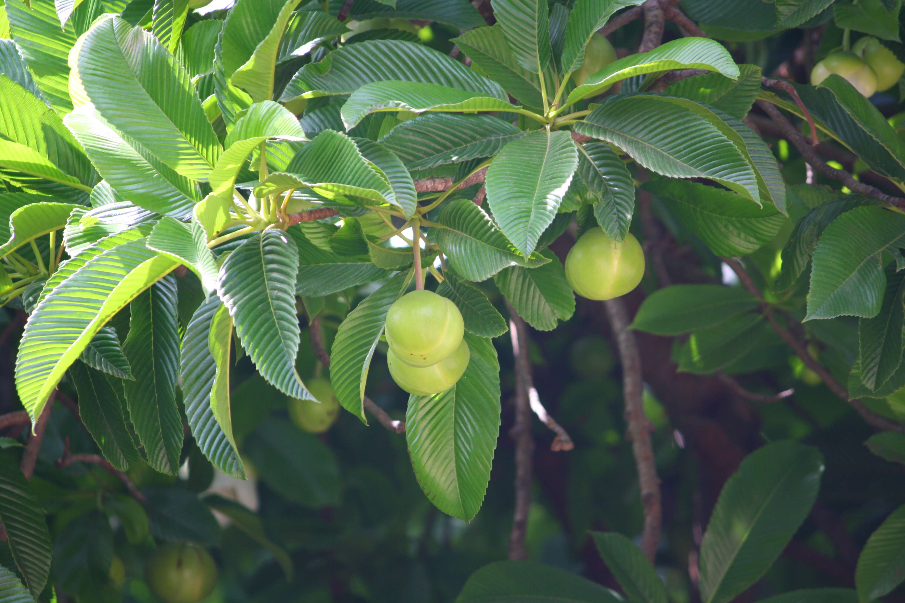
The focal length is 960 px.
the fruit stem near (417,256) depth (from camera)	1.059 m.
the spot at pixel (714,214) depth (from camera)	1.162 m.
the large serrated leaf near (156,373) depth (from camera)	1.106 m.
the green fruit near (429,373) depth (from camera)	1.093 m.
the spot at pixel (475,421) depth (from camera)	1.192 m.
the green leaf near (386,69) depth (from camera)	1.052 m.
